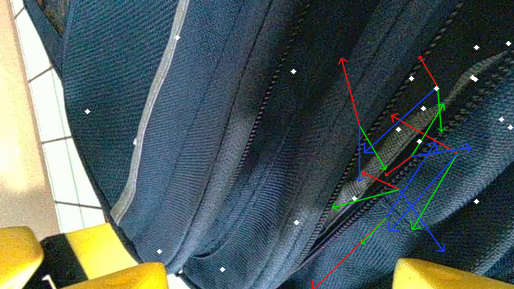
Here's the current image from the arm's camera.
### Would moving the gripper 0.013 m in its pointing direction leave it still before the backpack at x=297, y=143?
yes

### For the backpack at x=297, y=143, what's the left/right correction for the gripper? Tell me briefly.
0.006 m right, approximately.

